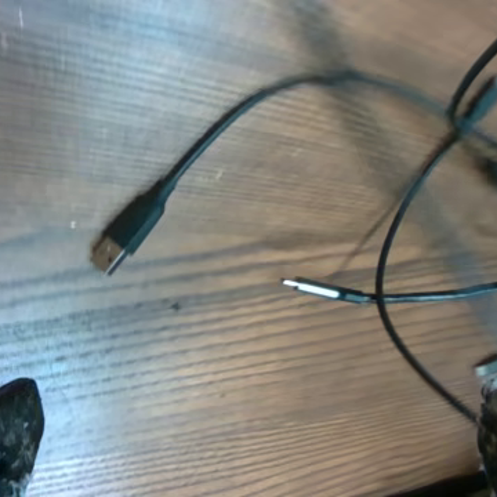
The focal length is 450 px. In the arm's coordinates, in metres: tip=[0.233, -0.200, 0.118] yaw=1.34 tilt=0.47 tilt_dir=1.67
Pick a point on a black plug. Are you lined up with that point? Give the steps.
Black plug: pixel (118, 251)
Where the gripper would land: (142, 243)
Offset right in the picture ≈ -0.011 m
Offset up in the picture ≈ -0.003 m
Picture right, in the arm's axes = (cos(yaw), sin(yaw)) = (cos(1.34), sin(1.34)) = (0.229, 0.973)
Picture up, in the arm's axes = (-sin(yaw), cos(yaw)) = (-0.973, 0.229)
Move = offset right × picture right + offset up × picture up = -0.011 × (0.229, 0.973) + (-0.003) × (-0.973, 0.229) = (0.000, -0.011) m
Target = tip + move = (0.233, -0.200) + (0.000, -0.011) = (0.233, -0.211) m
Distance to move = √(0.000² + (-0.011)²) = 0.011 m
Lined up (within 0.02 m)? 0.011 < 0.02, so yes
